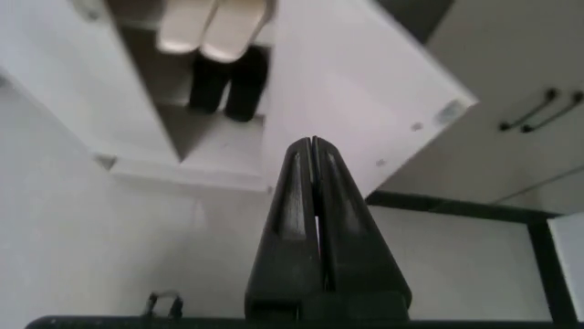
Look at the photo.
the spot at pixel [254, 236] depth from viewpoint:
0.945 m
the spot at pixel [214, 310] depth value:
0.848 m
range the spot at pixel [214, 310] to the spot at pixel [84, 309]:
0.347 m
the spot at pixel [84, 309] depth value:
0.800 m
